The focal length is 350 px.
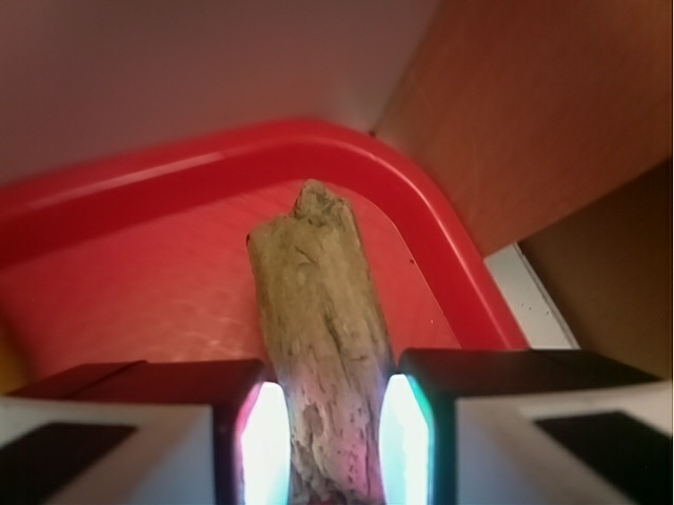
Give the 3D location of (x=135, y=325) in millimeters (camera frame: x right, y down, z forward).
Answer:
(-62, 23, 114)

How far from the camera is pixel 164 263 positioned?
12.3 centimetres

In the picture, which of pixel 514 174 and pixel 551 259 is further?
pixel 551 259

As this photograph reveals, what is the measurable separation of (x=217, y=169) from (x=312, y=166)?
38mm

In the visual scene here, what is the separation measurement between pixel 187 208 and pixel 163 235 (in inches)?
0.54

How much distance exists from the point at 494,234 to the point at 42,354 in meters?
0.163

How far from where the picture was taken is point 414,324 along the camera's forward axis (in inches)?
5.41

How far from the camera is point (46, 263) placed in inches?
4.55

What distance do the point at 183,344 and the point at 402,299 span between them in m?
0.084

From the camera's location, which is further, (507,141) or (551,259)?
(551,259)

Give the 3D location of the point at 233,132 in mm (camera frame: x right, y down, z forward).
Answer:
(-33, -47, 130)

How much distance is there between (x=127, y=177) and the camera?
0.382ft

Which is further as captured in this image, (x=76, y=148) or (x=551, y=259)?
(x=551, y=259)

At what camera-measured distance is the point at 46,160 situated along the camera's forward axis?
106mm

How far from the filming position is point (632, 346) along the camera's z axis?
0.461ft

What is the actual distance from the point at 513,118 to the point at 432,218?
4.6 centimetres

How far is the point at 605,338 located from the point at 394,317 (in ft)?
0.343

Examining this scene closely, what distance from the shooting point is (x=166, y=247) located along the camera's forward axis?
12.6 centimetres

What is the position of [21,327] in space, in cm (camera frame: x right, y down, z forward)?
(-9.9, 2.3, 10.7)

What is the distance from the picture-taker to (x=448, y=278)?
13.8cm

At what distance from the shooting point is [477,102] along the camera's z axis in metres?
0.114
